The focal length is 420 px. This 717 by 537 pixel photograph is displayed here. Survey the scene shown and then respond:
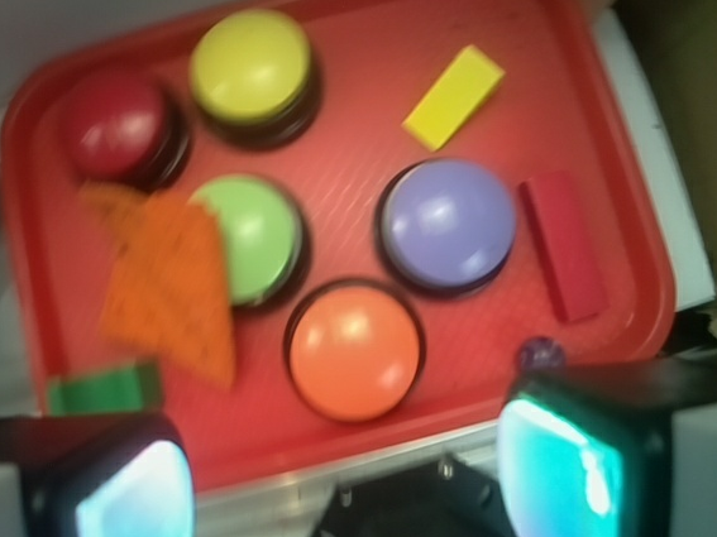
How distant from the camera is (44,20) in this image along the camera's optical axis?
0.246 m

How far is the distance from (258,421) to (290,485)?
1.77 inches

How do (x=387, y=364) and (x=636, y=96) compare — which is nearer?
(x=387, y=364)

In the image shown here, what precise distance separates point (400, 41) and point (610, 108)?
14.6 cm

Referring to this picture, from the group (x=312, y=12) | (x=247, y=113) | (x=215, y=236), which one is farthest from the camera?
(x=312, y=12)

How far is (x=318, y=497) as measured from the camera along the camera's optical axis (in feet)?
0.825

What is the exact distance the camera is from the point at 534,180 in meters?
0.261

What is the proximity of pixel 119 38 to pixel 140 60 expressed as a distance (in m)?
0.020

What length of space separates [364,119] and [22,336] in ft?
0.917

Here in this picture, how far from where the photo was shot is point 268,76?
0.249 meters

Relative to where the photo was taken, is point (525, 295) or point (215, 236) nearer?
point (215, 236)

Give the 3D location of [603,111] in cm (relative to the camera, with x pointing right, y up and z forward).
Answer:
(15.9, 10.2, 26.7)

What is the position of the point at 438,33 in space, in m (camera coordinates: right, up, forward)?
(0.055, 0.163, 0.288)

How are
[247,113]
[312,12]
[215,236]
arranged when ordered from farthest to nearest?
[312,12] > [247,113] > [215,236]

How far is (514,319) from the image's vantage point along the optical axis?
265mm

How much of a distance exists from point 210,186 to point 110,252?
0.094 meters

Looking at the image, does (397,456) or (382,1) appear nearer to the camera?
(397,456)

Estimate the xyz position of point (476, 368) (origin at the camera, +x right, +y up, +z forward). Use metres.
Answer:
(0.074, -0.063, 0.261)

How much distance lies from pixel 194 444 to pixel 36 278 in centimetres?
15.5

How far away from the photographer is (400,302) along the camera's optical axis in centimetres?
23.7

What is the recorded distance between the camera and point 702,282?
27.2 cm

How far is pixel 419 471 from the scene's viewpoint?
23.0 cm

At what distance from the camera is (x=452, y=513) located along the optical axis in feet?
0.727
